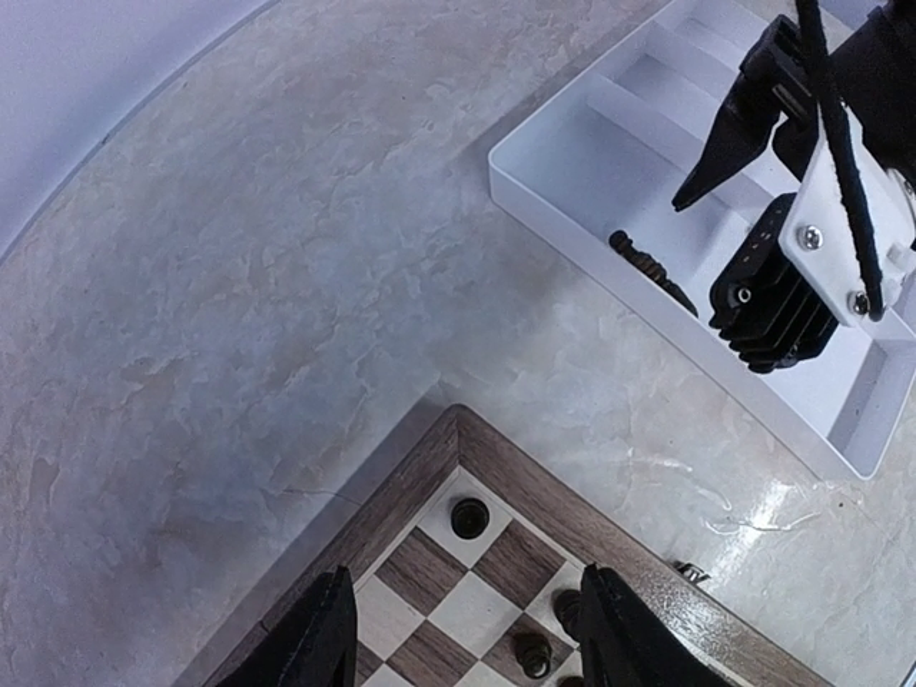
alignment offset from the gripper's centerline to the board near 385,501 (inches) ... left 1.3 and down 2.8
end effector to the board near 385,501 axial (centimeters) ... 10.1
